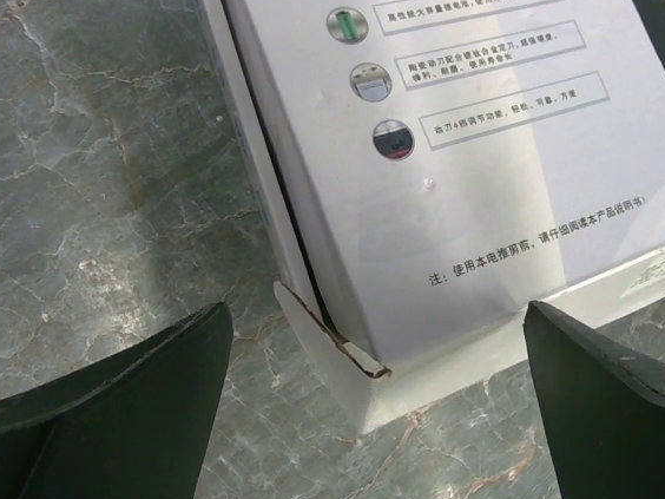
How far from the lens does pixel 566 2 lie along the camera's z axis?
17.8 centimetres

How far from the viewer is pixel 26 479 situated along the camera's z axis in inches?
2.62

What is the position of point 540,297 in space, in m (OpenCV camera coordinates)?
(0.064, 0.015, 0.152)

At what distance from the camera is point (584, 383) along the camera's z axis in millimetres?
101

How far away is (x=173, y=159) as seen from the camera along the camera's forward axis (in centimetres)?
24.0

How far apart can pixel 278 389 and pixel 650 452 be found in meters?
0.205

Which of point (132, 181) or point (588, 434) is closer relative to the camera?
point (588, 434)

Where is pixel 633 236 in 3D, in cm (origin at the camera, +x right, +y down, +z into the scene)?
(10.1, -0.4, 16.2)

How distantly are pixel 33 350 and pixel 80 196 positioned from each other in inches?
2.75

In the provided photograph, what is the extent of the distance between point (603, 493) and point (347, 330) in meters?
0.079

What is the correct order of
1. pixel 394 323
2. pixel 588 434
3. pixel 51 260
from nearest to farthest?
pixel 588 434 → pixel 394 323 → pixel 51 260

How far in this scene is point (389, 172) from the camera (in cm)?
15.2

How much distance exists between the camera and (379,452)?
0.279 meters

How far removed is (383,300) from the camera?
0.144 meters

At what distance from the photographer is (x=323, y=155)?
150 millimetres

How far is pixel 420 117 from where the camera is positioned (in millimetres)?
158

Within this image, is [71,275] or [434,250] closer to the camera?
[434,250]

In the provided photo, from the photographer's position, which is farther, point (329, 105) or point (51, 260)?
point (51, 260)

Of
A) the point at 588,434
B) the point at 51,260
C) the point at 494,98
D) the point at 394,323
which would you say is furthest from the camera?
the point at 51,260

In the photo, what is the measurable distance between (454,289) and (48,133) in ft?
0.604

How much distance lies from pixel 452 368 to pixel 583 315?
0.197 feet

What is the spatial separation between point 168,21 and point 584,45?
17.6 centimetres

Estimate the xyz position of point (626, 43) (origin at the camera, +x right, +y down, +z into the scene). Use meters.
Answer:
(0.109, -0.077, 0.178)
